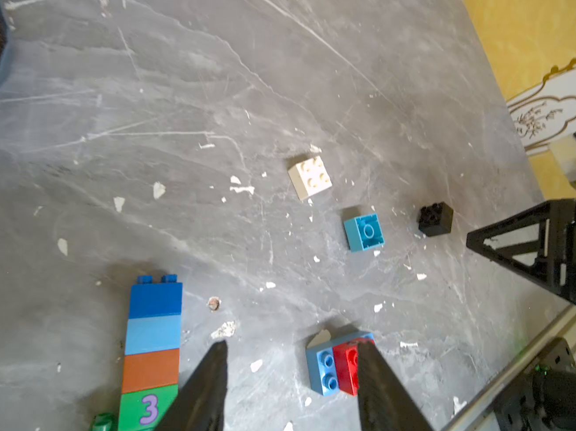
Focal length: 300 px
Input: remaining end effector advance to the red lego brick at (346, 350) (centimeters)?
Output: I'd say 9.8 cm.
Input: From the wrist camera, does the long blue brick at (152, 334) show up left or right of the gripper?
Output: Left!
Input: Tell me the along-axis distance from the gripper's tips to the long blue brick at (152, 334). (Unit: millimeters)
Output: Roughly 64 mm ahead of the tips.
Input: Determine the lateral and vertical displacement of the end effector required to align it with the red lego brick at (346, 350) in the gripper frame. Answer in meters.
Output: The gripper should go 0.047 m right and 0.130 m down.
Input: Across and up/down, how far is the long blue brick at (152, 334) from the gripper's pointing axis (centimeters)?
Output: Move 8.4 cm left and 6.9 cm down.
